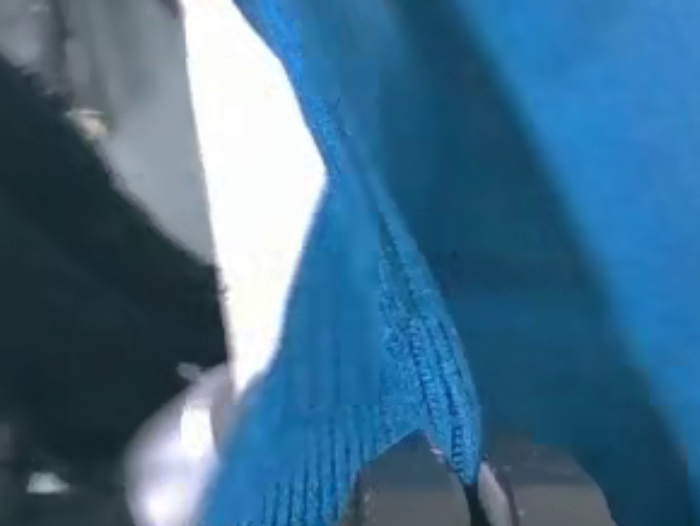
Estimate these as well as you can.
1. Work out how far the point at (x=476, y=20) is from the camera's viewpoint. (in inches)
I'd estimate 8 inches.
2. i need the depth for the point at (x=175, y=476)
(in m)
Looks like 0.34 meters.
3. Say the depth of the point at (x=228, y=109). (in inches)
10 inches from the camera.
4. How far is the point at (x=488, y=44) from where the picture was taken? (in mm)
190 millimeters or so.
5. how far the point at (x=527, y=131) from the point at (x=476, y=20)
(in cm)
They're about 3 centimeters apart.
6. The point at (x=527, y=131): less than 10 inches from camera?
Yes
